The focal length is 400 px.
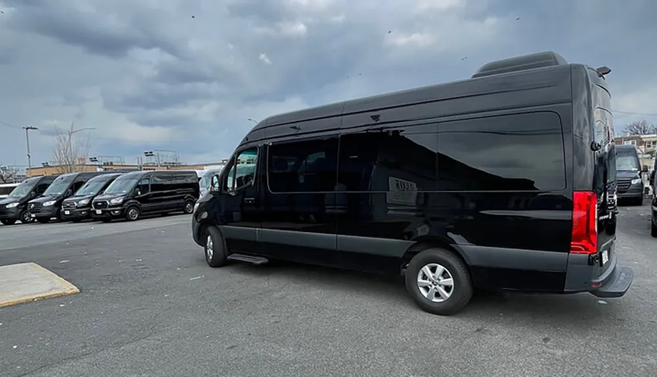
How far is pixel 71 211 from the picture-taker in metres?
17.3

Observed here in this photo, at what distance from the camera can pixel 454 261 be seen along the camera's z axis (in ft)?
14.0

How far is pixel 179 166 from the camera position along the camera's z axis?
64.9 meters

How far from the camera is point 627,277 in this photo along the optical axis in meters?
4.14

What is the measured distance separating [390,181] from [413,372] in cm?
223

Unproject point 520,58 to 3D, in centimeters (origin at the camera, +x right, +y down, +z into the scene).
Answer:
(231, -157, 480)

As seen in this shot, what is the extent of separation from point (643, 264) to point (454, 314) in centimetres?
424

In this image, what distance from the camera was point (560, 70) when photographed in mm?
3768

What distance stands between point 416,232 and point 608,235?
1900 mm

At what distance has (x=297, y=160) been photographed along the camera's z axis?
19.0 feet

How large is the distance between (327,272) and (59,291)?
12.7 ft

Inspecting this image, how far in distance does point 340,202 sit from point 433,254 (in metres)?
1.40

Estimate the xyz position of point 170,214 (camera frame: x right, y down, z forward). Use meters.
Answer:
(-7.85, 1.31, 19.77)

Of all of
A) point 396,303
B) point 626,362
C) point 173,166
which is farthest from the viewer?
point 173,166

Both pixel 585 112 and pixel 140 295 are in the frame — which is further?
pixel 140 295

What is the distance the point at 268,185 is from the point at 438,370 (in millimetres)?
3834

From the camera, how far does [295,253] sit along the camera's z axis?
5809 millimetres

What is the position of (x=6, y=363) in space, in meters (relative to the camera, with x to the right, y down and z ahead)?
(-2.84, 1.54, 3.51)

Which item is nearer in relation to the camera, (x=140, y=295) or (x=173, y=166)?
(x=140, y=295)

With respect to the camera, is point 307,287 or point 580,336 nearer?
point 580,336

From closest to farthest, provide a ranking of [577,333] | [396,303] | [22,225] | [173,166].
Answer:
[577,333] < [396,303] < [22,225] < [173,166]

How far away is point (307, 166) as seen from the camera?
565 cm

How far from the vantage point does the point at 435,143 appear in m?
4.41
